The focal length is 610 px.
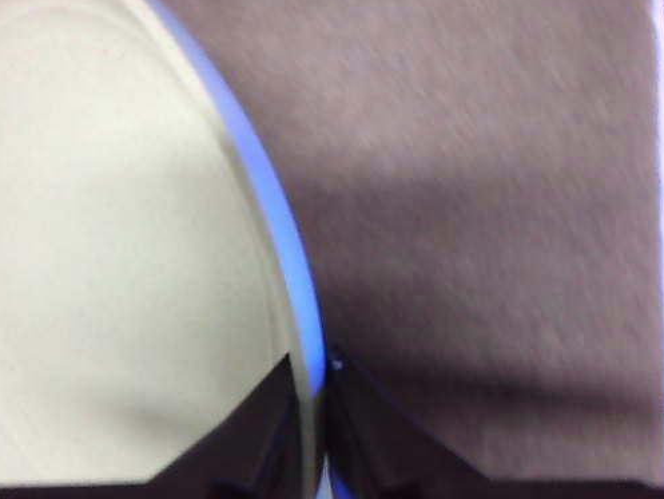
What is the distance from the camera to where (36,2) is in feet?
0.484

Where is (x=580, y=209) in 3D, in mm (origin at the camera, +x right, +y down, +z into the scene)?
(82, -13, 204)

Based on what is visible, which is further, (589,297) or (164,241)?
(589,297)

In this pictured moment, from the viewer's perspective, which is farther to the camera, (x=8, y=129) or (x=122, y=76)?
(x=8, y=129)

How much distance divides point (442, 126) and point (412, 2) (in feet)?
0.174

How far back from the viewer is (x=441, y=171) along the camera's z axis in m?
0.229

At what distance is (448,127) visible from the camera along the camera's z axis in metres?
0.229

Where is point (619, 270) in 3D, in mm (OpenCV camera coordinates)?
(92, 7, 198)

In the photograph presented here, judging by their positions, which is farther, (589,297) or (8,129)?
(589,297)

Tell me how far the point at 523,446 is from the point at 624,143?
0.346 feet

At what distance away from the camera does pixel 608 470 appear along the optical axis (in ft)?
0.641

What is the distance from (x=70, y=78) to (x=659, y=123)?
17.5 cm

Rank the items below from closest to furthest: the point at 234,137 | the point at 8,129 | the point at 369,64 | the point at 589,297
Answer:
the point at 234,137 < the point at 8,129 < the point at 589,297 < the point at 369,64

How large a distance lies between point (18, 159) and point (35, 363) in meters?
0.070

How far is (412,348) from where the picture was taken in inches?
9.06

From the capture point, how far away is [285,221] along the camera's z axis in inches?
4.34

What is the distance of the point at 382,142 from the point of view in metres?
0.243

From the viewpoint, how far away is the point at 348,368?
0.118m

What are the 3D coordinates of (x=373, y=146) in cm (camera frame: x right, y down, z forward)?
(1.7, -4.2, 24.5)

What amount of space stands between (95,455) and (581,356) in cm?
15.9

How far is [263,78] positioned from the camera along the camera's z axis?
27.6 cm

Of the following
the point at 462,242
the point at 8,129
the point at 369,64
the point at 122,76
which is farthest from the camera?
the point at 369,64

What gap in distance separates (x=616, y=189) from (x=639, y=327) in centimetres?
4.4
